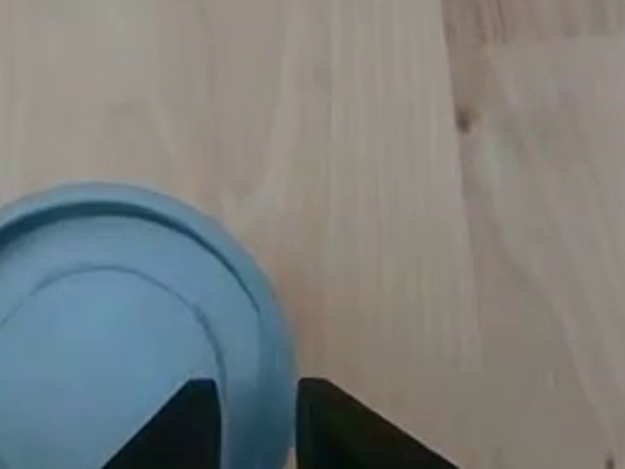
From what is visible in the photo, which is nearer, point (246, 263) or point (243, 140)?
point (246, 263)

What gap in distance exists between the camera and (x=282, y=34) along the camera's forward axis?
161 mm

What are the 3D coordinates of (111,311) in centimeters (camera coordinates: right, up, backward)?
(-3.2, -1.2, -12.1)

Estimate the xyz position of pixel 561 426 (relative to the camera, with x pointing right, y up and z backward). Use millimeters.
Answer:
(45, -36, -151)

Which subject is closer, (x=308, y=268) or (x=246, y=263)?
(x=246, y=263)

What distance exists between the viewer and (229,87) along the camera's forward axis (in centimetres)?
15.9

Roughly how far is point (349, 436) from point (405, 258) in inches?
2.82

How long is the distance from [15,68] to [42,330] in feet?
0.214

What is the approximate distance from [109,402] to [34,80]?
0.245 feet

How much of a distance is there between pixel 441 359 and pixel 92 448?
6.8 centimetres

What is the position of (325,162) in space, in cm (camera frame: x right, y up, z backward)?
(0.2, 1.4, -15.7)

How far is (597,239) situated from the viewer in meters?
0.158

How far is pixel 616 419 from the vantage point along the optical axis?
15.2 centimetres

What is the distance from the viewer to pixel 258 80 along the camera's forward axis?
0.522 feet

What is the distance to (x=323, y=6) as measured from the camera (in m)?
0.163

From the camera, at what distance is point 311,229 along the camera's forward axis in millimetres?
154

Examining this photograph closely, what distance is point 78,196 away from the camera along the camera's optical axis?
119 millimetres

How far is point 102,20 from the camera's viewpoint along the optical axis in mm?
160

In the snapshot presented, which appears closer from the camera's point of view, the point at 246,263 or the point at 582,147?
the point at 246,263

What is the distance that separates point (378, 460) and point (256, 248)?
0.078m
